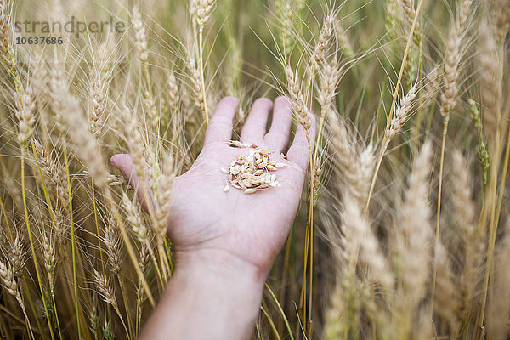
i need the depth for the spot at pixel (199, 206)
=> 27.1 cm
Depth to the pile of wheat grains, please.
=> 30.0 cm
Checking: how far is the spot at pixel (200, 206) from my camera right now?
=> 27.0 cm
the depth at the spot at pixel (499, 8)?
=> 24.2 cm
